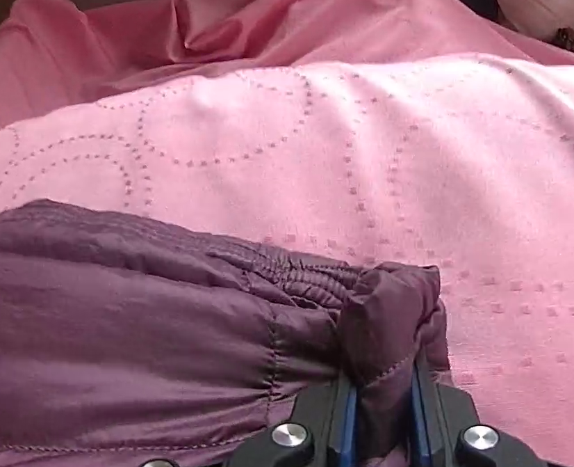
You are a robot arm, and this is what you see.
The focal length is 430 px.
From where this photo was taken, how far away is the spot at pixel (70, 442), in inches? 4.7 in
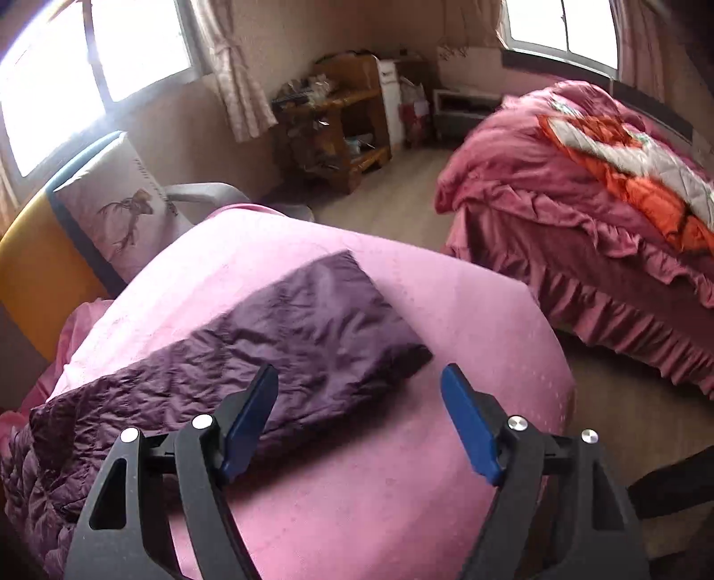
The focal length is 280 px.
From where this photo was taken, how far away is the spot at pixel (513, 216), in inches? 22.1 in
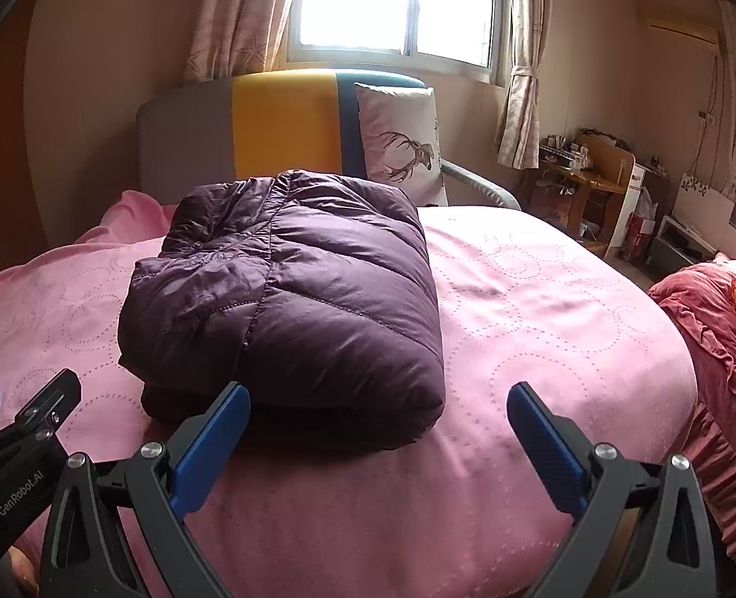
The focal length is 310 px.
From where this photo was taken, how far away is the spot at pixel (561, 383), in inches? 11.4 in
